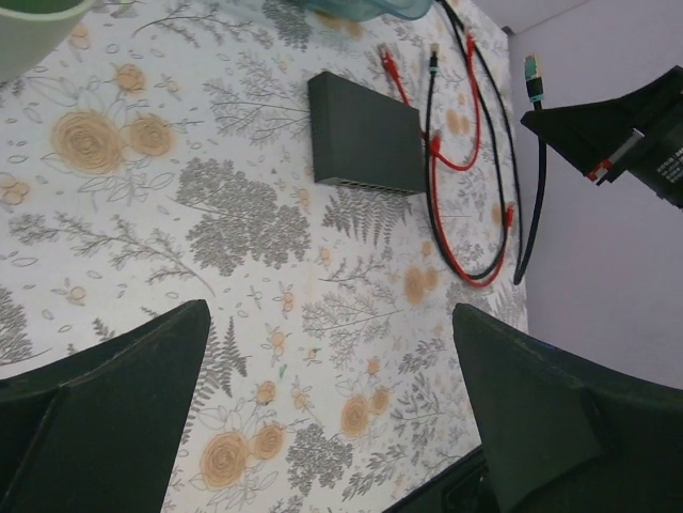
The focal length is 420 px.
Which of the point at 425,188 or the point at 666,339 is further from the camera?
the point at 666,339

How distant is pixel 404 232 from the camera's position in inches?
19.69

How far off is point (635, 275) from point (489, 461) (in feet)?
2.44

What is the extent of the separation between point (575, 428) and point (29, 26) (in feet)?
0.70

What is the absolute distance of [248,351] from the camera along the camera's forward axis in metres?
0.33

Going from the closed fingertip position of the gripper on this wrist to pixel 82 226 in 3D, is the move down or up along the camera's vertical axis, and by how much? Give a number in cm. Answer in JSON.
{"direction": "up", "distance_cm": 3.9}

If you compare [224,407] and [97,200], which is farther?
[224,407]

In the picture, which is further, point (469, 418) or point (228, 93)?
point (469, 418)

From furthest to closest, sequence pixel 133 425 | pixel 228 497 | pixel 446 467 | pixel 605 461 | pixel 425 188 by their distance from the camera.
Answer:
1. pixel 446 467
2. pixel 425 188
3. pixel 228 497
4. pixel 133 425
5. pixel 605 461

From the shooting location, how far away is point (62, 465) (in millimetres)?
70

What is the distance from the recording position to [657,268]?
675mm

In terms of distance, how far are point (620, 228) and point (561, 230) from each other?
0.300 feet

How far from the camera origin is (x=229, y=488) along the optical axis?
311 mm

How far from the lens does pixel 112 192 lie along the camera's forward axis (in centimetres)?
26.7

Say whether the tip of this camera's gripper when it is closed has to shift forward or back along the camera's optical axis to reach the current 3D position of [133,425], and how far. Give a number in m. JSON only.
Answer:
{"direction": "back", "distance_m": 0.054}

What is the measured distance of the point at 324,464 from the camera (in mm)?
382

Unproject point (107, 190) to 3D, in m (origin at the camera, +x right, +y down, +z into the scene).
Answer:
(-0.144, -0.044, 0.264)

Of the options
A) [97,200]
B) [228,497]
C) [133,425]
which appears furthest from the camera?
[228,497]

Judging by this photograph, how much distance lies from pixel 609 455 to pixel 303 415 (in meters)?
0.33

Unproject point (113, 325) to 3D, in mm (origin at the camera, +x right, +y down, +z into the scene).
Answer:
(-138, 41, 262)

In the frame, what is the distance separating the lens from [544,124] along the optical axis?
388mm

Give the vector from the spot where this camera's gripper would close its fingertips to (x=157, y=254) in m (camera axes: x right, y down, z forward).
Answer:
(-0.119, -0.022, 0.135)

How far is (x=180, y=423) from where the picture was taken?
12.5 cm

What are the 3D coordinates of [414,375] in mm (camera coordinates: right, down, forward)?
(96, 136, 494)

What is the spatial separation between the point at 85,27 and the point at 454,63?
521 mm

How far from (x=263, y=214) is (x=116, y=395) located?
0.894 feet

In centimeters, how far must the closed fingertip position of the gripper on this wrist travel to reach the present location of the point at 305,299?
23.2
